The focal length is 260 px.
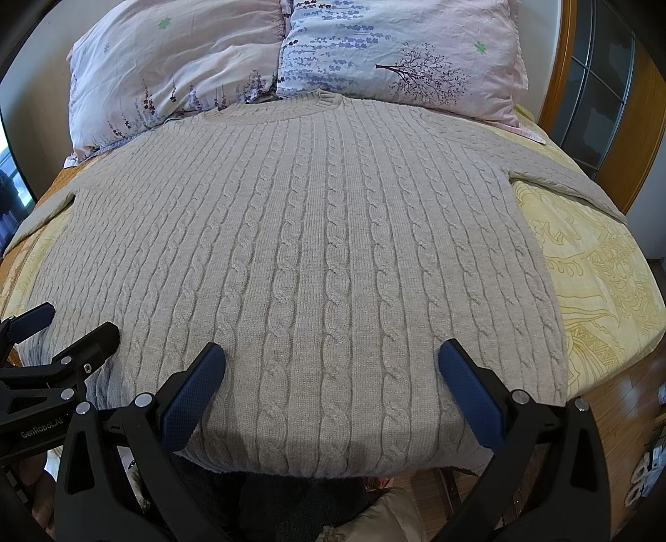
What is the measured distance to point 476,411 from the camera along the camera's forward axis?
0.069 meters

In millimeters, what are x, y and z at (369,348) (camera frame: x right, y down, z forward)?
(17, 34, 111)

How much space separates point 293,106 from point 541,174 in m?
0.346

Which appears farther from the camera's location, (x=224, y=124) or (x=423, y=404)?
(x=224, y=124)

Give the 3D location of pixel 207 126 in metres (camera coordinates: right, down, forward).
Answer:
(-0.176, -0.204, 0.289)

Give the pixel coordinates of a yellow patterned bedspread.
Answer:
[604, 275]

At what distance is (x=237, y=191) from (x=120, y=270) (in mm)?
110

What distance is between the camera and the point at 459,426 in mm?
87

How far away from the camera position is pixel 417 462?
8.5 cm

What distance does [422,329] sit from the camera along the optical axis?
4.56 inches

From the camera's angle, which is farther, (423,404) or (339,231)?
(339,231)

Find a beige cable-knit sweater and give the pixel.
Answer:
[308,250]

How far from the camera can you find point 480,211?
0.548 feet

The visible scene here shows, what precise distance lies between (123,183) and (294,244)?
0.252m

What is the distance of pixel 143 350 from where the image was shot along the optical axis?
105mm

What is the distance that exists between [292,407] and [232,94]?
433mm

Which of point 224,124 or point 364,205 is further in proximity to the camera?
point 224,124

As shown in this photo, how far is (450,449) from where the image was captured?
0.279 feet

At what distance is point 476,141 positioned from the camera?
24.5 centimetres
